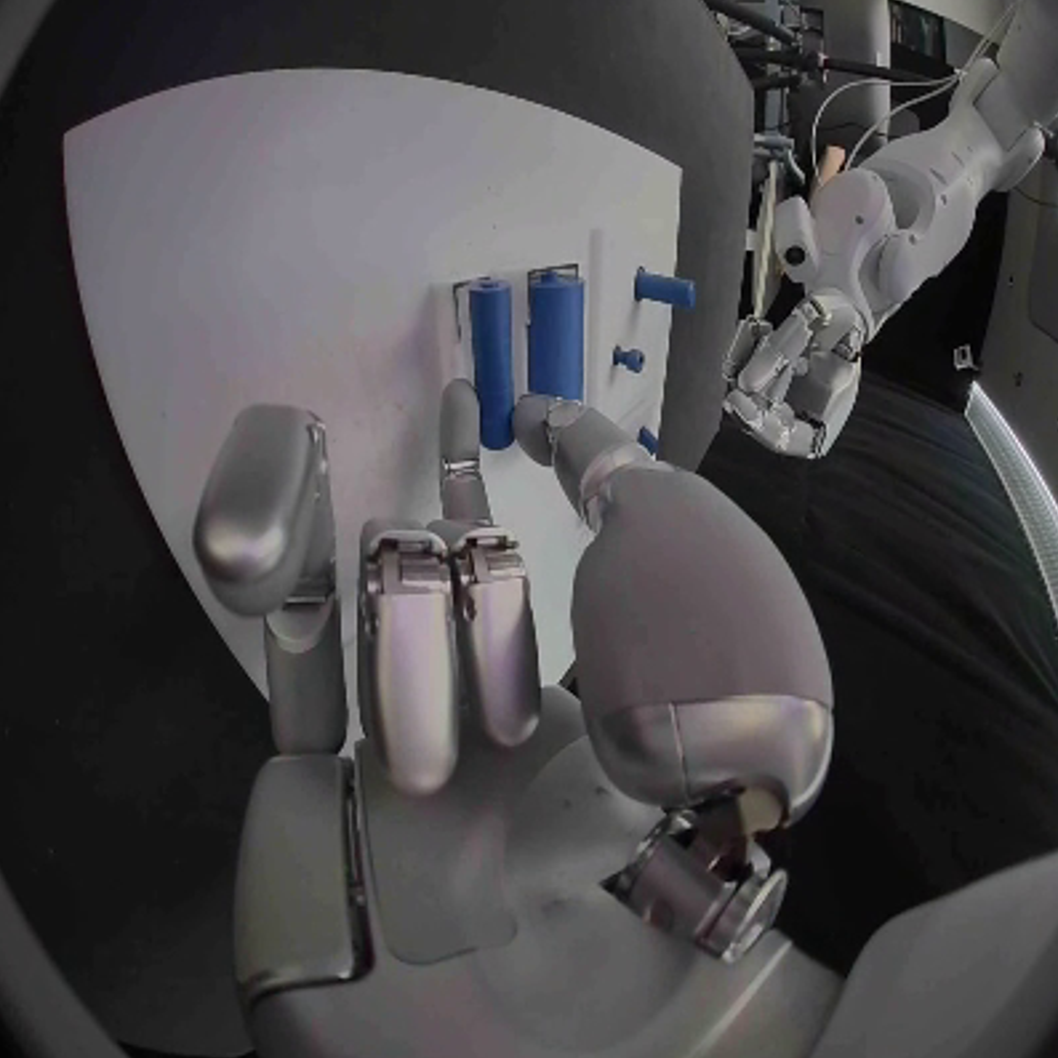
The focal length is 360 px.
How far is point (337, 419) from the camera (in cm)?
11.2
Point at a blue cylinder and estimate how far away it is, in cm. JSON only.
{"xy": [558, 305], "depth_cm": 14.3}
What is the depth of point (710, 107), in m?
0.299
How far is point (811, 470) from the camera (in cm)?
107.3
